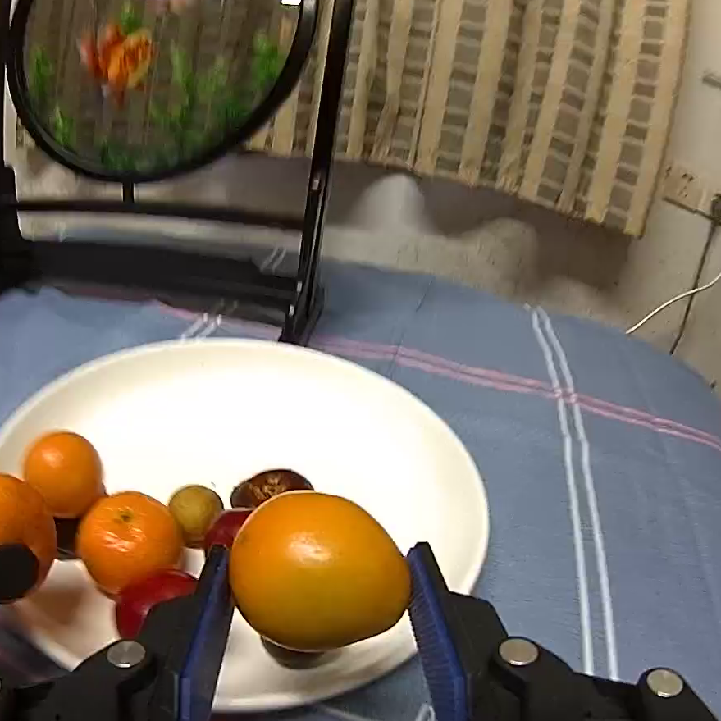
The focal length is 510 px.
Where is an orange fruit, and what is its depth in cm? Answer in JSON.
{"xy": [319, 577], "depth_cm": 10.0}
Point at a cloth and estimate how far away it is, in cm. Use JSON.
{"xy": [642, 536], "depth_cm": 25.5}
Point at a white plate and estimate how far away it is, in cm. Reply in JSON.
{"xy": [218, 410], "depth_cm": 31.7}
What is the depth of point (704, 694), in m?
0.168
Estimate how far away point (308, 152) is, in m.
0.800
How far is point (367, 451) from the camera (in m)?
0.297
